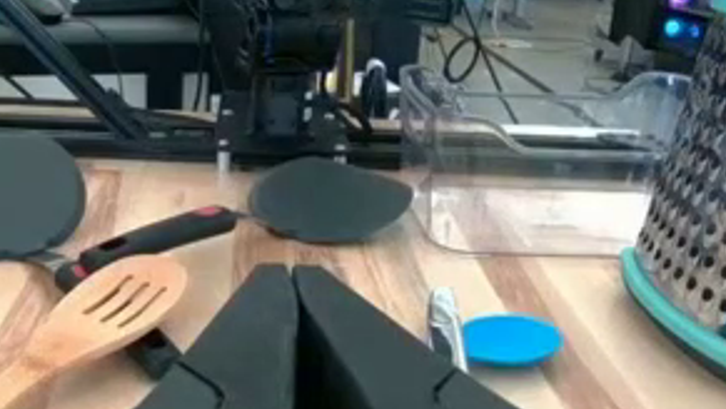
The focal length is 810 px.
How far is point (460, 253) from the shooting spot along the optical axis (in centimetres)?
61.8

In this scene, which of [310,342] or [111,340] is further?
[111,340]

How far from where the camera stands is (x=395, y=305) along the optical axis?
0.531 meters

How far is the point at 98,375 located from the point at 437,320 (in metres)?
0.196

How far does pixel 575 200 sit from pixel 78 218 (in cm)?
37.9

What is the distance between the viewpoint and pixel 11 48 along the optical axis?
81.9 cm

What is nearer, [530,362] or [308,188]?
[530,362]

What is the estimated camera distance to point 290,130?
757mm

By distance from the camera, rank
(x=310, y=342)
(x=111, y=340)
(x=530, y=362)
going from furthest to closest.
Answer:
(x=530, y=362), (x=111, y=340), (x=310, y=342)

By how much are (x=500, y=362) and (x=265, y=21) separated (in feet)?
1.226

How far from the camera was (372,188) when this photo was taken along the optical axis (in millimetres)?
659

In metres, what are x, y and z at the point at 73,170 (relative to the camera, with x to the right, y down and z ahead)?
(-0.219, -0.025, 0.589)

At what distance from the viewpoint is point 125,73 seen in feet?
3.344

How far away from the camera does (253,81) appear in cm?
74.4

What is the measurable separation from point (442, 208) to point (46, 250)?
0.297 m

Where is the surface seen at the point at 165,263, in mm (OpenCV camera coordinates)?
(-118, 35, 476)

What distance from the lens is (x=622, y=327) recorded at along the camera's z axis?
536mm

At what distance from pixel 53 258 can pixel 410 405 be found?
502mm

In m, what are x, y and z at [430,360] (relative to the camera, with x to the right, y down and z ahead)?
(0.006, 0.014, 0.077)

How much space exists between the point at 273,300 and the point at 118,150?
2.261 ft

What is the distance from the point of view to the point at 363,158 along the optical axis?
771 mm

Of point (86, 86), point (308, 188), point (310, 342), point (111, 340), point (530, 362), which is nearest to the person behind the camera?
point (310, 342)
